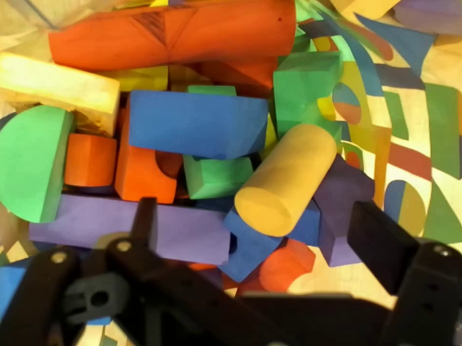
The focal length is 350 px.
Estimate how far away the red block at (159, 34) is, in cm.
21.6
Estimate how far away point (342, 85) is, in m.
0.264
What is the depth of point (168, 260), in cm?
27.1
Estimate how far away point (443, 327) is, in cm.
7.5
